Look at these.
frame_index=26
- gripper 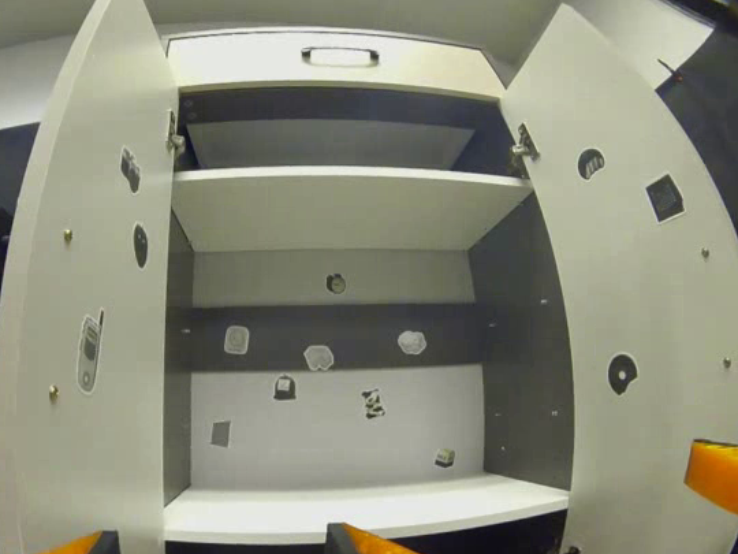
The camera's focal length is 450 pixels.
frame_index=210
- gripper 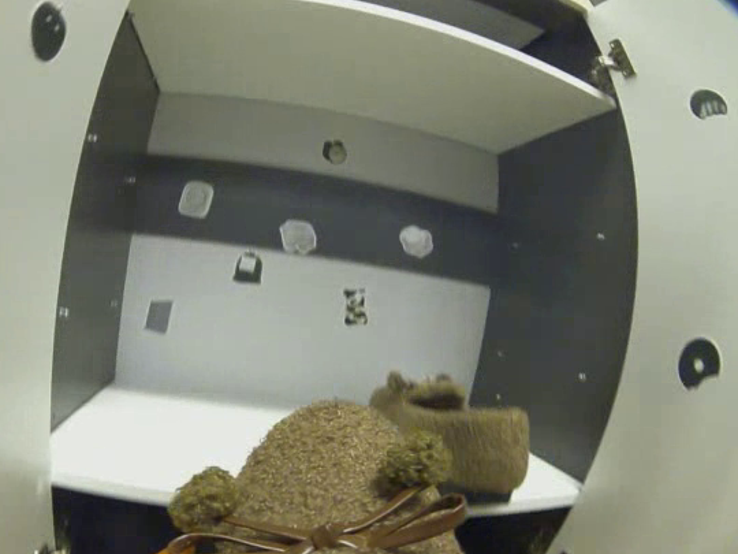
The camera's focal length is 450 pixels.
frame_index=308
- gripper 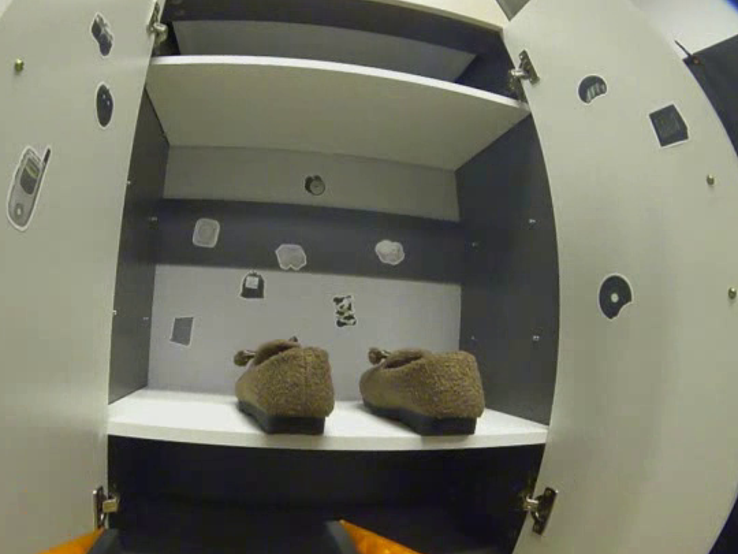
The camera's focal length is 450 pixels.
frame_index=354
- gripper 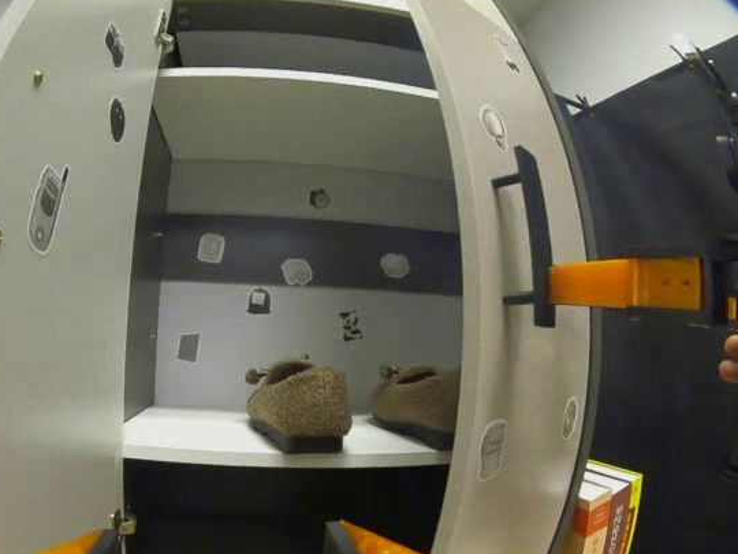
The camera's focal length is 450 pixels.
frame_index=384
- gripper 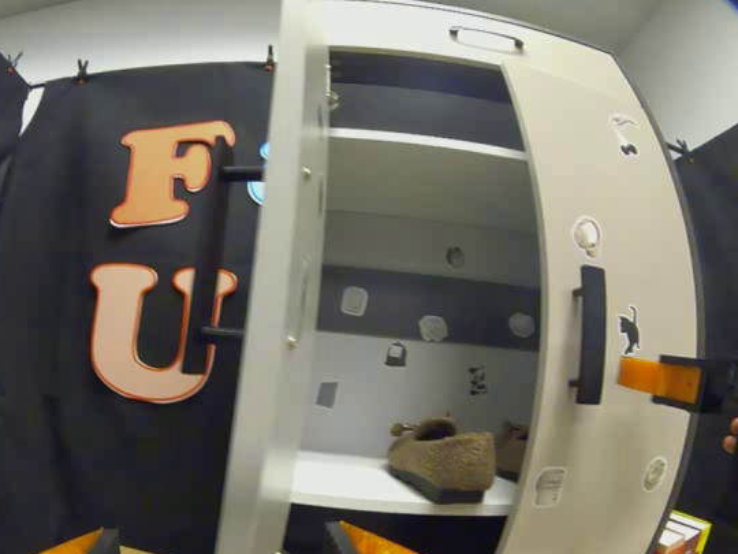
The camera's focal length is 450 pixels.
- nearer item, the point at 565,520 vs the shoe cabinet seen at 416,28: The point at 565,520.
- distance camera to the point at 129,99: 101 centimetres.
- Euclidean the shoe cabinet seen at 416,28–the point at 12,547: 154 centimetres.
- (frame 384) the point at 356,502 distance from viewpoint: 42 centimetres.
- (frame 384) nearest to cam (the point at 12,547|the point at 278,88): The point at 278,88.
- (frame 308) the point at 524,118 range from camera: 58 centimetres.
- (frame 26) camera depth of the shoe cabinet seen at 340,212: 70 centimetres.
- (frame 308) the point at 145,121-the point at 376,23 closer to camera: The point at 145,121.
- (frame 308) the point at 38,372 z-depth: 21 centimetres.
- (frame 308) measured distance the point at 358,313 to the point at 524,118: 45 centimetres.
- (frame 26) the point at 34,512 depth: 14 centimetres.
